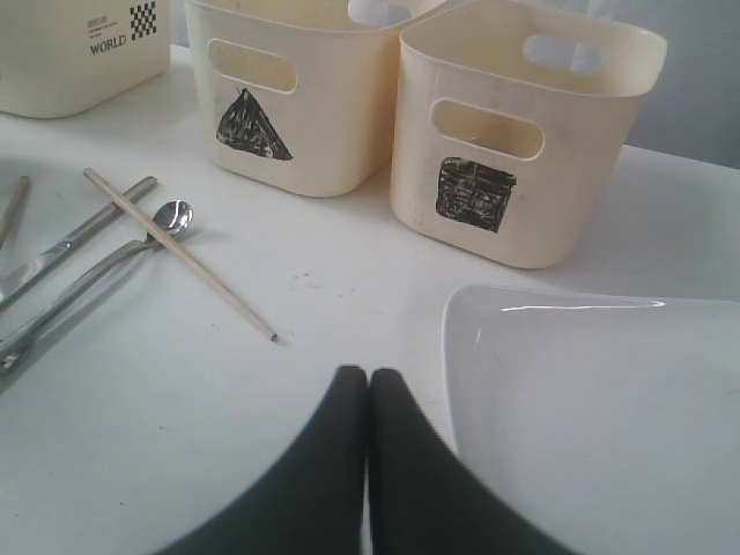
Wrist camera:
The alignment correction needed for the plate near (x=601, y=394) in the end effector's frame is 141 mm right and 125 mm down.
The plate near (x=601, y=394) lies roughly 265 mm from the fingertips.
